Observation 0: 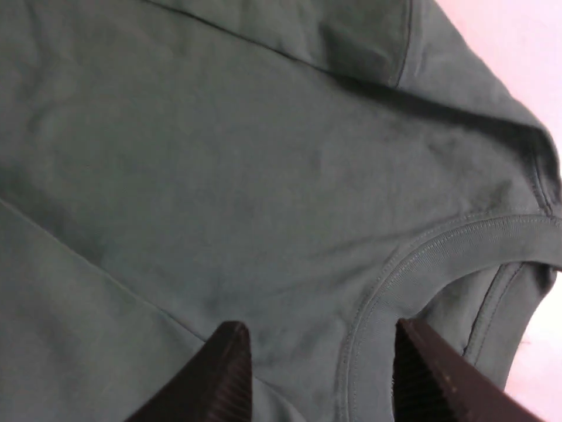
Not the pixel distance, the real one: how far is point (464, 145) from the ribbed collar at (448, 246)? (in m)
0.062 metres
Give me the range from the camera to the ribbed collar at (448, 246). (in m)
0.277 metres
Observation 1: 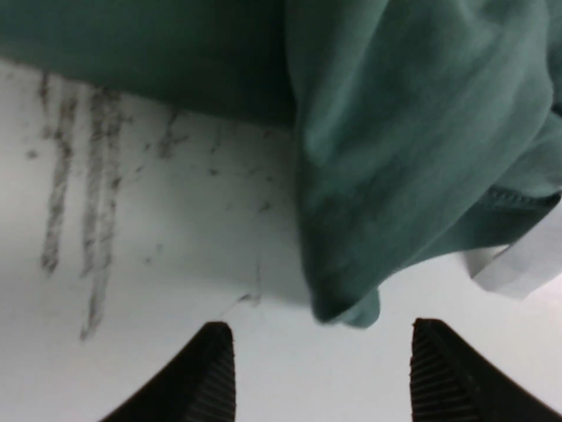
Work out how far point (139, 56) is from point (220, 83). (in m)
0.022 metres
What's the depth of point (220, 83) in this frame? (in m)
0.149 metres
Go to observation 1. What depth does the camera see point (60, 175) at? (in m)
0.159 metres
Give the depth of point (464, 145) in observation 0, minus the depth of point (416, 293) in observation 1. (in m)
0.130 metres
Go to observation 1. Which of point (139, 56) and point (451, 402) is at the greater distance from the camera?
point (139, 56)
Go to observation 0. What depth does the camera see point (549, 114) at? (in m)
0.315 metres
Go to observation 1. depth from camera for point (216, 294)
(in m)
0.166 metres
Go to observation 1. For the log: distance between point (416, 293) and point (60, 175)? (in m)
0.115 metres
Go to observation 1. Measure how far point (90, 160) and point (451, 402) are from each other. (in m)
0.119 metres
